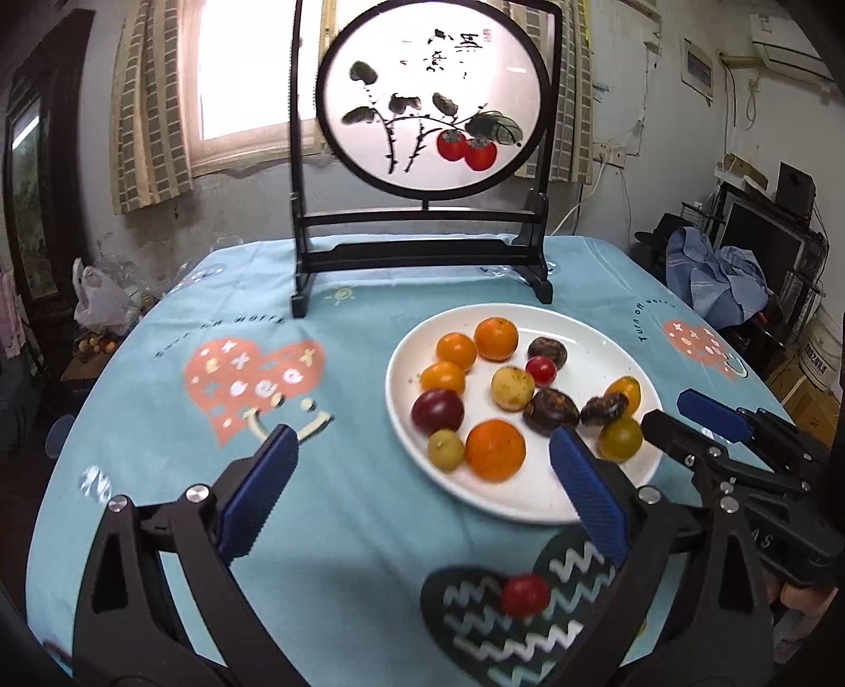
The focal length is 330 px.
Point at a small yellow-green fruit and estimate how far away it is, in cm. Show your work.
Pixel: (445, 449)
Endpoints: (431, 435), (459, 465)
Apparent size = √((459 − 431)² + (465 − 435)²) = 41 px
Physical size ≈ 2.8 cm
Depth = focal length × physical size / apparent size = 330 × 2.8 / 41 = 22.5 cm
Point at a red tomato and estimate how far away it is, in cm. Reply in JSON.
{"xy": [526, 595], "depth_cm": 13.3}
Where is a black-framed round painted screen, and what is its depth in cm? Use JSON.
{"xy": [423, 106], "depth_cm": 33.5}
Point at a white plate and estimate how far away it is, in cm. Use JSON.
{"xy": [581, 339], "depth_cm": 33.9}
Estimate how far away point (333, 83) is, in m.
0.32
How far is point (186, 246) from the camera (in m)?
0.92
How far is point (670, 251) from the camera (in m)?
0.88
